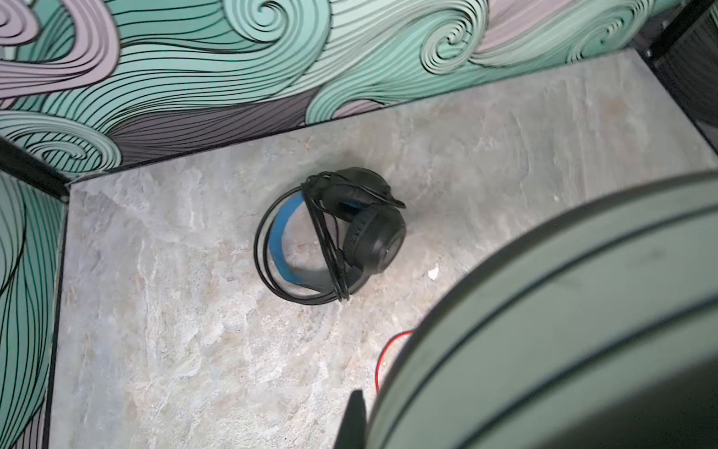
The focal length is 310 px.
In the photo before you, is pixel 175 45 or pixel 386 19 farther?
pixel 386 19

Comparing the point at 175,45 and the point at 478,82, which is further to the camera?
the point at 478,82

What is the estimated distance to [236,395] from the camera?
16.71 inches

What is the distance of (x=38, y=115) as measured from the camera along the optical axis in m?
0.469

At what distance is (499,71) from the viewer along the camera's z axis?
24.00 inches

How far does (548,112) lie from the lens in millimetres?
578

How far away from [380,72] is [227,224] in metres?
0.362

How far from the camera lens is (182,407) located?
423 mm

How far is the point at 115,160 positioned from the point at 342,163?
0.411 meters

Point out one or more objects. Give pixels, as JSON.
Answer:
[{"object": "black headset", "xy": [332, 237]}]

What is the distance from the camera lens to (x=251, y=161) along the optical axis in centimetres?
56.0

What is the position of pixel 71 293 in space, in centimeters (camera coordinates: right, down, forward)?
(-43.8, 9.9, 48.6)

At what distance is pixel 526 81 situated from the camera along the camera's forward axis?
605mm

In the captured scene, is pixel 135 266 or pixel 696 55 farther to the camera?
pixel 696 55

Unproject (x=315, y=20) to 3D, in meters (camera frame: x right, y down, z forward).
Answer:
(-0.061, -0.274, 0.451)

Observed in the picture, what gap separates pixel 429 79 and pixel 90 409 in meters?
0.721

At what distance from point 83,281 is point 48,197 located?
188mm

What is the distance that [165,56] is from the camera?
444 mm
